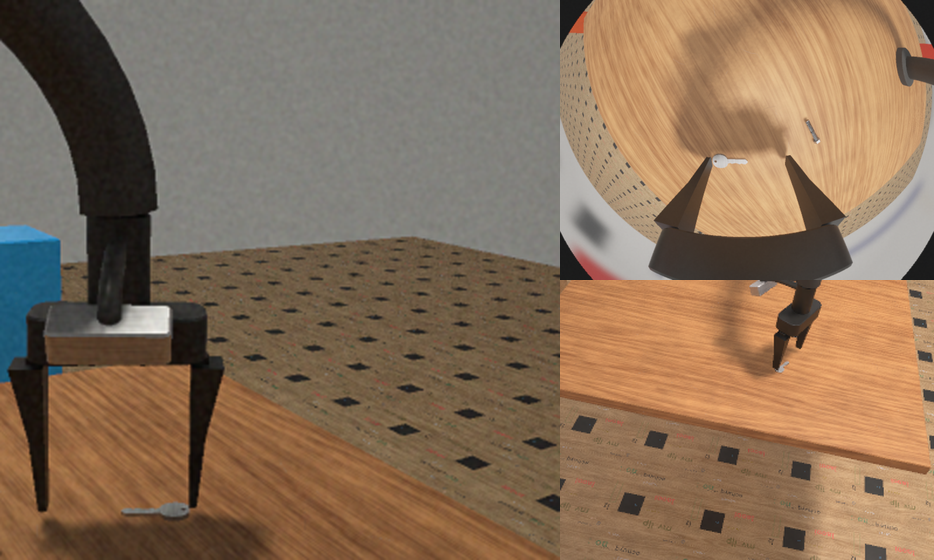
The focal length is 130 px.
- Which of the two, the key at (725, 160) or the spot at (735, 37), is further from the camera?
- the key at (725, 160)
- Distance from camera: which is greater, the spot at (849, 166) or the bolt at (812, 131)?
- the spot at (849, 166)
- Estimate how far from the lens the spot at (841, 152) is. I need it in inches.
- about 7.0 inches
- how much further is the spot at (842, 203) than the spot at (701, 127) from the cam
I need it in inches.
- about 3.3 inches
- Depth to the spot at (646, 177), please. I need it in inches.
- about 7.9 inches
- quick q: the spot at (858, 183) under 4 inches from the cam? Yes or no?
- no
